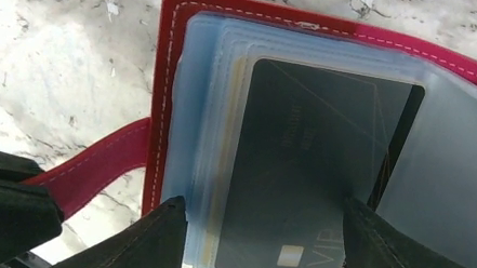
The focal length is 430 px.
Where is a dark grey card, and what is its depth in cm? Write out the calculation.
Location: (316, 139)
Edge pixels: (235, 161), (373, 188)
Size in the image = sqrt((373 - 235)^2 + (188 - 161)^2) = 141 px
True size: about 4.9 cm
Depth = focal length * true size / size in the image = 430 * 4.9 / 141 = 14.9 cm
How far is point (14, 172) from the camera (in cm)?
10.5
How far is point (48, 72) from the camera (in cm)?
19.8
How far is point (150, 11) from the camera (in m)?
0.165
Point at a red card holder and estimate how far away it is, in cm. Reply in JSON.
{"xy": [76, 182], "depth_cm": 11.7}
